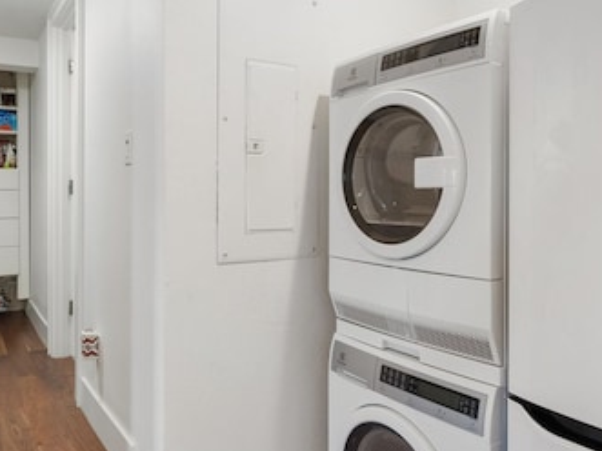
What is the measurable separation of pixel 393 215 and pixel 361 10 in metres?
0.85

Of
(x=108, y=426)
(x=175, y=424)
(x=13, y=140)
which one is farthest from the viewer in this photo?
(x=13, y=140)

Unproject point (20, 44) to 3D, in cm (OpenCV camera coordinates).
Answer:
(-216, -139, 358)

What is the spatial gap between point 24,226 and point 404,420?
3756mm

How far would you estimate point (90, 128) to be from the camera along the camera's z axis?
2311mm

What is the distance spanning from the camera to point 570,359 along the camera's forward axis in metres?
1.09

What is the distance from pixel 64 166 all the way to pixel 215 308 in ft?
6.51

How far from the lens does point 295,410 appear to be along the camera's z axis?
1.75 meters

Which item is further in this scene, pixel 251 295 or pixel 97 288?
pixel 97 288

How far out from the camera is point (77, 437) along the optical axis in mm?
2118

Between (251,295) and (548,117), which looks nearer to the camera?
(548,117)

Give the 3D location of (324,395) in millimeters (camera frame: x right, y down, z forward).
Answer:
(70, 602, 1822)

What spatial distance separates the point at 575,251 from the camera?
42.5 inches

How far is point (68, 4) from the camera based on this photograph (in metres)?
2.68

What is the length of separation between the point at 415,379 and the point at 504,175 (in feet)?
1.90

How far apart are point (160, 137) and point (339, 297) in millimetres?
739

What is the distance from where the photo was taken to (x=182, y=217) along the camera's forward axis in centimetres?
148

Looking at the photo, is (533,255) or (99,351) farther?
(99,351)

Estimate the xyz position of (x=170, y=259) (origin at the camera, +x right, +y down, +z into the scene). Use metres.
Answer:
(-0.40, 0.10, 1.46)

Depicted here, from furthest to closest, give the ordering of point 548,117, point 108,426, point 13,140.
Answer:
1. point 13,140
2. point 108,426
3. point 548,117

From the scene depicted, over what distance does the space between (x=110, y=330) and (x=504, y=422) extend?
151 centimetres

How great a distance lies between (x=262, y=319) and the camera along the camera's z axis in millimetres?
1659

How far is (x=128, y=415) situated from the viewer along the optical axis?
6.00 ft
